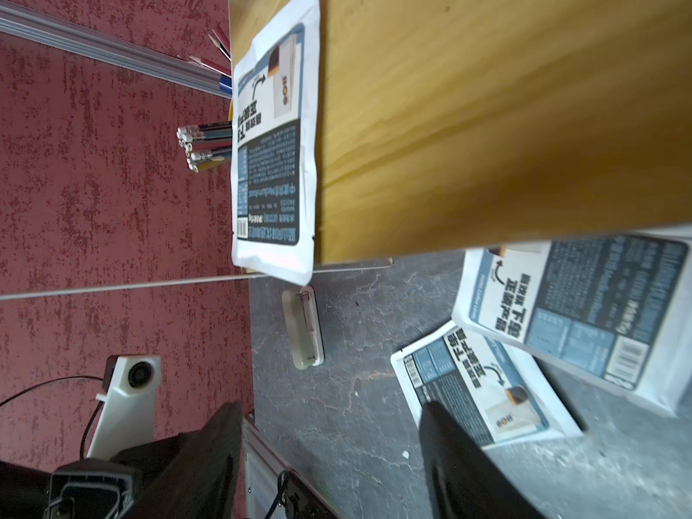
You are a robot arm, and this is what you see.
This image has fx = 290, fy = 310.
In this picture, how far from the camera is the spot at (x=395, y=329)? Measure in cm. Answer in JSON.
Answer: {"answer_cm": 31.4}
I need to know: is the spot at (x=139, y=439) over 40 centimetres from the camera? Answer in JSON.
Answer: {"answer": false}
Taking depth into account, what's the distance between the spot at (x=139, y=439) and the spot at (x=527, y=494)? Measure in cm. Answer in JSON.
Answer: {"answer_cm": 31.7}
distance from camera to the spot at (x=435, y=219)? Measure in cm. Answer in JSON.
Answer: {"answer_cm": 8.8}
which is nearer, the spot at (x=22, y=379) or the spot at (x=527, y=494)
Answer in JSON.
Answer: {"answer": "spot at (x=527, y=494)"}
